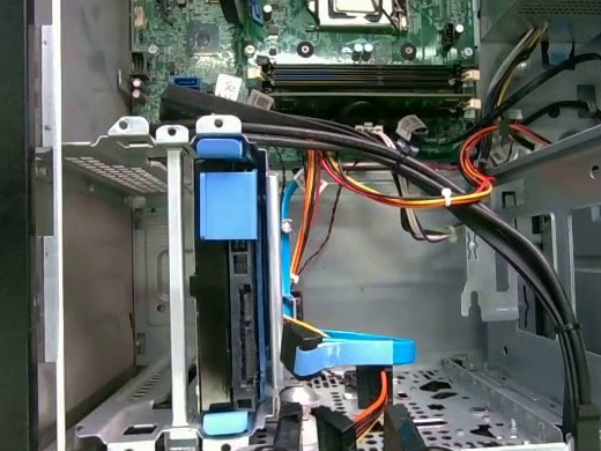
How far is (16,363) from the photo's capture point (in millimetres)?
155

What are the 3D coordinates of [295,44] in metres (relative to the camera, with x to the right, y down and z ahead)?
(-0.003, -0.128, 0.327)

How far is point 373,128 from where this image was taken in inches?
11.92

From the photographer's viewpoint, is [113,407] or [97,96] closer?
[113,407]

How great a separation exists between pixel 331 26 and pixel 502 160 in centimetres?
15.5

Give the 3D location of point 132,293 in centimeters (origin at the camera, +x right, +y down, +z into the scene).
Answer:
(-11.6, 4.7, 31.8)

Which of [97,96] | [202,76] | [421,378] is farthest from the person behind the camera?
[202,76]

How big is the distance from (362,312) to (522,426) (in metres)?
0.142

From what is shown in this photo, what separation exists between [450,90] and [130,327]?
0.276 meters

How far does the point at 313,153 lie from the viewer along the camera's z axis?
0.267m

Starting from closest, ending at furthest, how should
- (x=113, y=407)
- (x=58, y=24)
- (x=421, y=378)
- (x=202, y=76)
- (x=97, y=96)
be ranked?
1. (x=58, y=24)
2. (x=113, y=407)
3. (x=97, y=96)
4. (x=421, y=378)
5. (x=202, y=76)

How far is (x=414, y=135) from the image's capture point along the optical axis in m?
0.317

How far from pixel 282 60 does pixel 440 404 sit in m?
0.246

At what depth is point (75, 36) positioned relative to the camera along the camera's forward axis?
231mm

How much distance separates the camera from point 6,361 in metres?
0.154

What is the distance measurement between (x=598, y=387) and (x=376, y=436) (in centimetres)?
11.3

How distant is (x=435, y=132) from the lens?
1.071ft

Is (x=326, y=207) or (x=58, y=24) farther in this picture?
(x=326, y=207)

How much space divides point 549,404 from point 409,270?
0.129 meters

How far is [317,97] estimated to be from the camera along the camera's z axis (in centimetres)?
29.5

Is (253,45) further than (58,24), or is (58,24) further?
(253,45)

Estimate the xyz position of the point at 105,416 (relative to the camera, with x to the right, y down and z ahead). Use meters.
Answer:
(-0.081, 0.080, 0.189)

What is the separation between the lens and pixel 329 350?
0.141 meters
